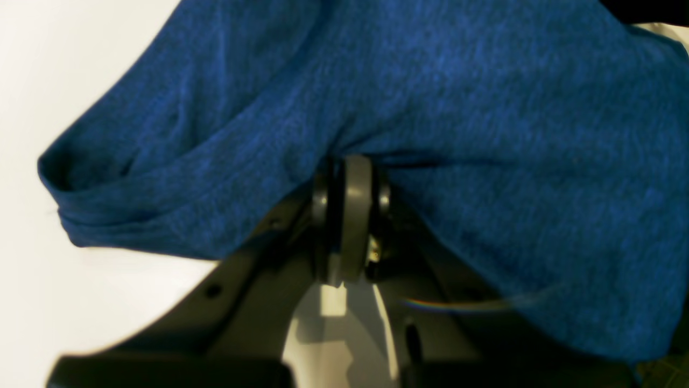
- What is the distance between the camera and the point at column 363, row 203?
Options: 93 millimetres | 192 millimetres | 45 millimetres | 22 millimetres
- 93 millimetres
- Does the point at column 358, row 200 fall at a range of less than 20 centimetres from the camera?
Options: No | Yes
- Yes
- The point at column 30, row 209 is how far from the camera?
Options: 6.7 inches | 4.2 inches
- 4.2 inches
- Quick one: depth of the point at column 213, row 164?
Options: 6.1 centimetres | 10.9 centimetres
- 10.9 centimetres
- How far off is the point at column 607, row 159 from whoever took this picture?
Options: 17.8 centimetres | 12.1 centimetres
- 12.1 centimetres
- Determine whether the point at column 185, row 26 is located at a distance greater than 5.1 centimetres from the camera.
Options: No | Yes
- Yes
